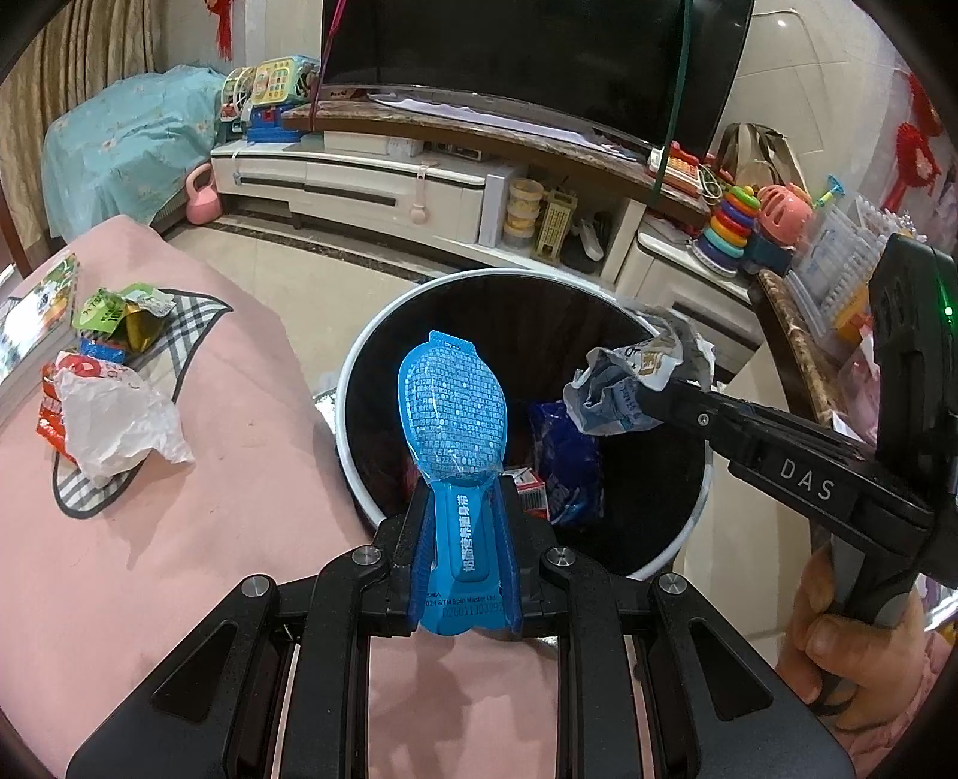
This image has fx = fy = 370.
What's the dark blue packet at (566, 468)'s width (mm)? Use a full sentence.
The width of the dark blue packet at (566, 468) is 49 millimetres.
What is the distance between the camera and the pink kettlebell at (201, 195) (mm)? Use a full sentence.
The camera is separated from the pink kettlebell at (201, 195) by 1071 millimetres.
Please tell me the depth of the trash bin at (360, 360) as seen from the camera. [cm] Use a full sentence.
Relative to the camera, the trash bin at (360, 360) sits at a depth of 18.5 centimetres.
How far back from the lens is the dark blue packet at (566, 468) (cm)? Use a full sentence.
Along the camera's viewing axis, the dark blue packet at (566, 468) is 24.7 centimetres out.
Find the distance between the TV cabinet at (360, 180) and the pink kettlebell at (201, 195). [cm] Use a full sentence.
The actual distance between the TV cabinet at (360, 180) and the pink kettlebell at (201, 195) is close to 81.0 centimetres.
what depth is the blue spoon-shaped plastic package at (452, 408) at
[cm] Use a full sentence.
In this image, the depth of the blue spoon-shaped plastic package at (452, 408) is roughly 11.9 centimetres.
